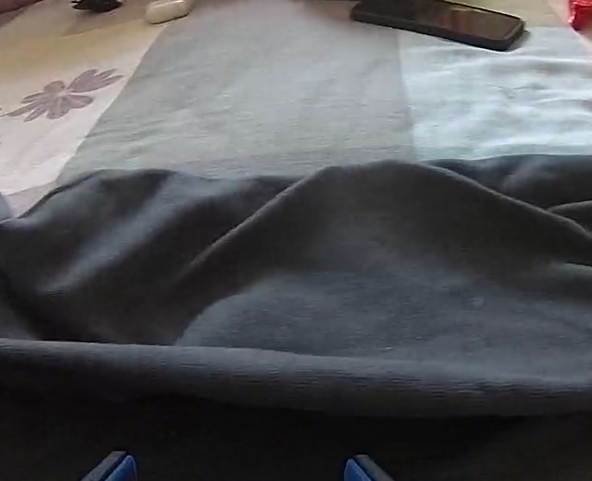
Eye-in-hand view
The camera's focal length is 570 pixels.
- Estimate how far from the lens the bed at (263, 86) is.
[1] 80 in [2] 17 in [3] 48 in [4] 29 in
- 2
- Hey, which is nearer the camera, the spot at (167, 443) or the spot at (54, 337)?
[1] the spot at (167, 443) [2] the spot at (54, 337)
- 1
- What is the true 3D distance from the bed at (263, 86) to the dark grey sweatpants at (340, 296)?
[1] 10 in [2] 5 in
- 1
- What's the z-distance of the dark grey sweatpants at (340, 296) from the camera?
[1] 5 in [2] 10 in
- 2
